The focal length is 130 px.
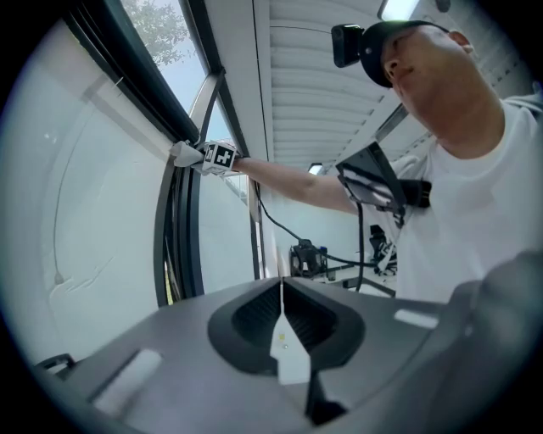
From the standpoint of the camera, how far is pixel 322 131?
59.67 inches

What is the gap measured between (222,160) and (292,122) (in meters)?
1.467

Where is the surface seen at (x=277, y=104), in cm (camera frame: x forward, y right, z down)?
(111.6, 4.1, -117.2)

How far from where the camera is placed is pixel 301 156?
2.005 m

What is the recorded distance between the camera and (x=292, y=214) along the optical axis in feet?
8.626

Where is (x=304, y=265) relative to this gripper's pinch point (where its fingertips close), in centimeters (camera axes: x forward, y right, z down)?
(198.4, 51.4, 83.8)

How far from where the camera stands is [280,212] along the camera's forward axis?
102.37 inches

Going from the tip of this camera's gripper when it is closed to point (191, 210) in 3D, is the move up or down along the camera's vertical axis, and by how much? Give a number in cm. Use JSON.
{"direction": "up", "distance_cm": 6.6}

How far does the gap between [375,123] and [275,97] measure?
1.289 meters

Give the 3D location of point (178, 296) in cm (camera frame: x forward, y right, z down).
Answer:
(29.2, -28.6, 24.7)

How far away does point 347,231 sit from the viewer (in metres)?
2.698

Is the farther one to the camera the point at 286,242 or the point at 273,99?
the point at 286,242

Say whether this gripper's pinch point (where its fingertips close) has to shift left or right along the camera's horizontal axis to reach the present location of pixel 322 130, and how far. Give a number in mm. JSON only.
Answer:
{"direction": "right", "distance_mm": 658}

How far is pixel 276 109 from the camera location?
1.173 meters

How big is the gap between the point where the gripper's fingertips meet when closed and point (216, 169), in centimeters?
33.3

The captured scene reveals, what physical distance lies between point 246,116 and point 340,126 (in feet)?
4.057

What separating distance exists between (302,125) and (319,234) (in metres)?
2.052

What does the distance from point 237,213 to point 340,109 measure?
5.446 ft

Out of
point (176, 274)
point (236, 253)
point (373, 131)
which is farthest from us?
point (373, 131)

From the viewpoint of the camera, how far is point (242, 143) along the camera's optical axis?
1397 millimetres

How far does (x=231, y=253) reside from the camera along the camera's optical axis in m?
0.849

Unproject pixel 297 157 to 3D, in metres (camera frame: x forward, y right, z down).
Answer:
(2.015, 0.391, -0.958)

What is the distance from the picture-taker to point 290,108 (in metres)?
1.170

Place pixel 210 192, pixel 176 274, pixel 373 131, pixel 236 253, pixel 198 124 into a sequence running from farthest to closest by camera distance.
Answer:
1. pixel 373 131
2. pixel 236 253
3. pixel 210 192
4. pixel 198 124
5. pixel 176 274

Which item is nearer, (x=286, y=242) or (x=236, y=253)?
(x=236, y=253)

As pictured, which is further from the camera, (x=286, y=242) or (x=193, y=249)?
(x=286, y=242)

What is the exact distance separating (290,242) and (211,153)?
2.284 m
